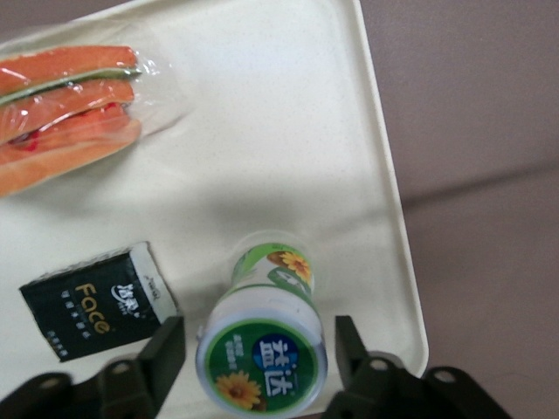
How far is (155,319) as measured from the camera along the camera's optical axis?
0.635ft

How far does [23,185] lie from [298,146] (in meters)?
0.132

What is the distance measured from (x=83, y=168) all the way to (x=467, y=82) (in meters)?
0.229

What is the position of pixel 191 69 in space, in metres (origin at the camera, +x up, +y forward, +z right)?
(0.079, 0.188, -0.051)

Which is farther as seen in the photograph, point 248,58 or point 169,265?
point 169,265

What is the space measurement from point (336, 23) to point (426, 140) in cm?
8.3

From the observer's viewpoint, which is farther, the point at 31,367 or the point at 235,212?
the point at 31,367

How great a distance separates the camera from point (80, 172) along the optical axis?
0.203 metres

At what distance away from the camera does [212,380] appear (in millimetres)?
134

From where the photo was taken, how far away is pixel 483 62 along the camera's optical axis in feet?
0.602

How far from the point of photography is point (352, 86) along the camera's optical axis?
18.6 centimetres

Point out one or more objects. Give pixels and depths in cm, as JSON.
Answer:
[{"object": "green gum", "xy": [262, 336], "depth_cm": 13.0}, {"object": "cream tray", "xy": [288, 132], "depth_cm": 19.4}]

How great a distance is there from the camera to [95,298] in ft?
0.626

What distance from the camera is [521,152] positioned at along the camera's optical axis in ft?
0.635

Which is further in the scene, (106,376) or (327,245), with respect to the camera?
(327,245)

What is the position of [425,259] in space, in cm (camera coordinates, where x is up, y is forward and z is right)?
(-3.1, 21.0, 8.9)

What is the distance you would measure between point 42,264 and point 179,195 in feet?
0.343

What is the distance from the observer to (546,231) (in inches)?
8.01
